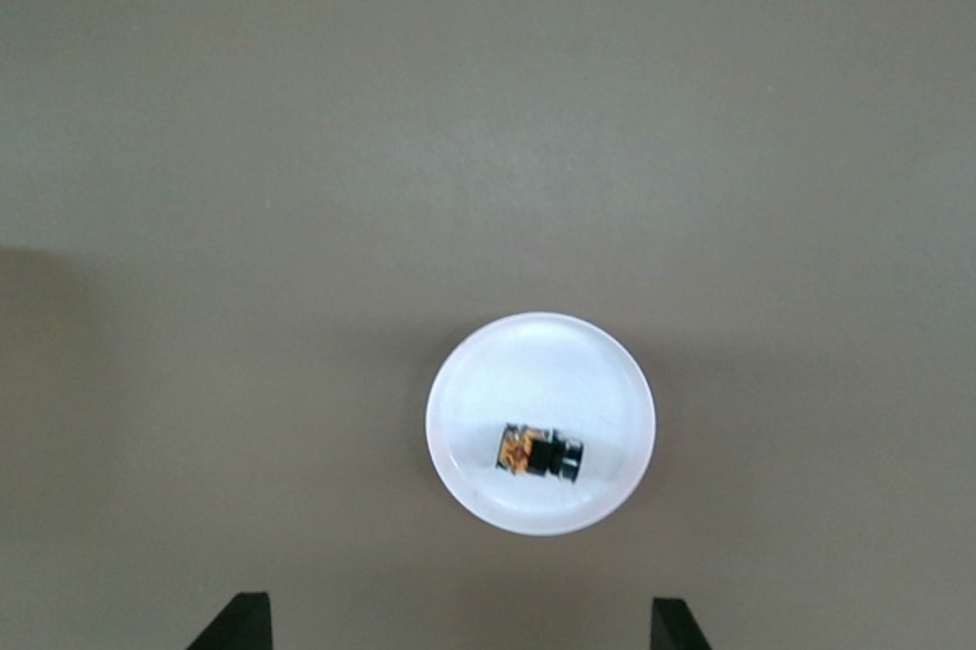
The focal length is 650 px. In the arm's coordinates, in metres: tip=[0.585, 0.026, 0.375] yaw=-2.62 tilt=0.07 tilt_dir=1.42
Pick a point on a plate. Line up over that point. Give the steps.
Plate: at (536, 371)
Spot straight below the gripper: (512, 373)
Error right in the image ~ 0.019 m
Error up in the image ~ 0.002 m
Image right, in the arm's axes = (cos(yaw), sin(yaw)) = (cos(-2.62), sin(-2.62)) = (-0.867, -0.498)
Image up, in the arm's axes = (-sin(yaw), cos(yaw)) = (0.498, -0.867)
Move = error right * image right + error up * image up = 0.019 * (-0.867, -0.498) + 0.002 * (0.498, -0.867) = (-0.015, -0.011) m
New position = tip + move = (0.585, 0.026) + (-0.015, -0.011) = (0.570, 0.015) m
Distance to move = sqrt((-0.015)**2 + (-0.011)**2) = 0.019 m
Lined up to begin with (within 0.02 m)? 0.019 < 0.02, so yes
